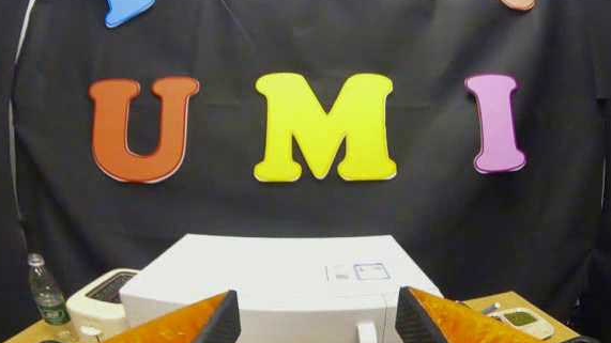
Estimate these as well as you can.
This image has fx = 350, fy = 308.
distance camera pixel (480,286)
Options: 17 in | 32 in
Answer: 32 in
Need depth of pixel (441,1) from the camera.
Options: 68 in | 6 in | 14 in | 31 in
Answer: 31 in
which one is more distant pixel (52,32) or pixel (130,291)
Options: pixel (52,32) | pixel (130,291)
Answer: pixel (52,32)
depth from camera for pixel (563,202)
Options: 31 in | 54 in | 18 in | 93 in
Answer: 31 in
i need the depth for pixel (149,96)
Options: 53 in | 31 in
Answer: 31 in
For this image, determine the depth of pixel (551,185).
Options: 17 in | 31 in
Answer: 31 in
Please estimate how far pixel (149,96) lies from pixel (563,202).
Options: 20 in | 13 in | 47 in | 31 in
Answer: 47 in
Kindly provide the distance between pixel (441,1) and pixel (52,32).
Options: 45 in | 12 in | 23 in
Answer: 45 in
